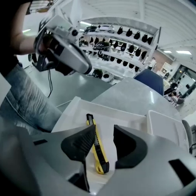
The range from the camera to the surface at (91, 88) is 1459 mm.
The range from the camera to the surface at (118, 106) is 236 mm.
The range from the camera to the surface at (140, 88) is 354 mm.
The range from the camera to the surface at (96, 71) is 1789 mm.
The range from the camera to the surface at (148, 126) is 119 mm.
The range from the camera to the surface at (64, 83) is 1516 mm.
